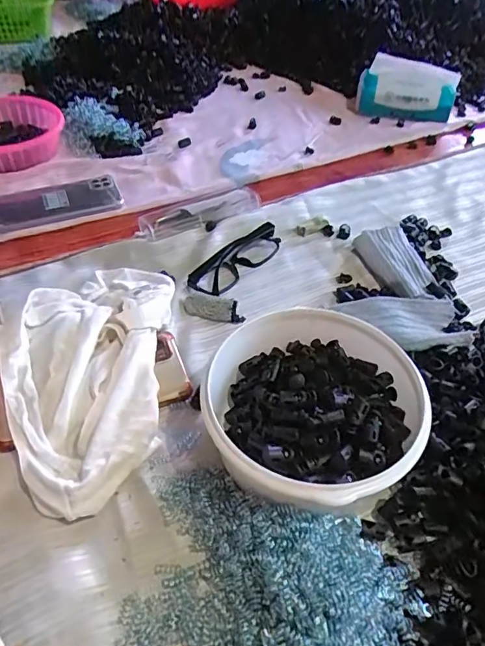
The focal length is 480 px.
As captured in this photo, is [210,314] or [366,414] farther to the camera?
[210,314]

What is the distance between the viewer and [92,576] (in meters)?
0.331

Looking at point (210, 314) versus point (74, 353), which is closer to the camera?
point (74, 353)

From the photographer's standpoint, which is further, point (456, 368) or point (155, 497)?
point (456, 368)

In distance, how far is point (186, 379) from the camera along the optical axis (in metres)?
0.442

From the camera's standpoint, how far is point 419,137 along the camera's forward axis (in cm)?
82.5

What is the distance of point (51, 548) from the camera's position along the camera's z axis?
34.1 centimetres

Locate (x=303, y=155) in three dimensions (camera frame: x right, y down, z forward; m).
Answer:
(0.101, -0.275, 0.789)

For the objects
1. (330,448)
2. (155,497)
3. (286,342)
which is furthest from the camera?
(286,342)

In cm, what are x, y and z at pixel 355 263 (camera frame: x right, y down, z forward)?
(13.4, -7.1, 57.0)

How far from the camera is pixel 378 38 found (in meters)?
1.046

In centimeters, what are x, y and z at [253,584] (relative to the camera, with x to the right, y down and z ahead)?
(0.7, 17.1, 31.3)

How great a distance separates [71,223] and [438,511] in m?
0.583

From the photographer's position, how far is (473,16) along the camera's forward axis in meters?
1.007

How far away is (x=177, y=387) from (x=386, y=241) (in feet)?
0.977

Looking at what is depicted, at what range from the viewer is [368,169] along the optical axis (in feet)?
2.446

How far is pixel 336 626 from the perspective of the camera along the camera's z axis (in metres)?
0.287

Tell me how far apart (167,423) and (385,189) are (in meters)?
0.484

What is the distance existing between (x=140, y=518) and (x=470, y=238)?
51.2 centimetres

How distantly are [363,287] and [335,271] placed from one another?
0.167ft

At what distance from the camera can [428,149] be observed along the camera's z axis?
0.798 metres

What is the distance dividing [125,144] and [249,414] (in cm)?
66.1

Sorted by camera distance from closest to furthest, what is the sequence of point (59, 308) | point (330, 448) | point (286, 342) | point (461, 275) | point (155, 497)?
point (330, 448)
point (155, 497)
point (286, 342)
point (59, 308)
point (461, 275)
